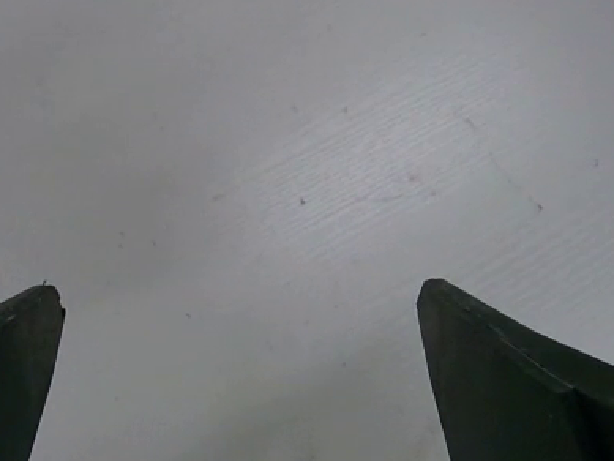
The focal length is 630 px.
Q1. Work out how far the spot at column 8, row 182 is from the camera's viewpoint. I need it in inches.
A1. 13.6 in

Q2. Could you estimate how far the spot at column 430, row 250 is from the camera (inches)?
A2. 13.3 in

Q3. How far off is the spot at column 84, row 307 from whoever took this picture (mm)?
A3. 339 mm

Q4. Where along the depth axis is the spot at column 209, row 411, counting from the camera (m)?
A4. 0.333 m

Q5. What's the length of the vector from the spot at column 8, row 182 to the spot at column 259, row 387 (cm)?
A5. 18.3 cm

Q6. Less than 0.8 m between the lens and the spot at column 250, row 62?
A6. Yes

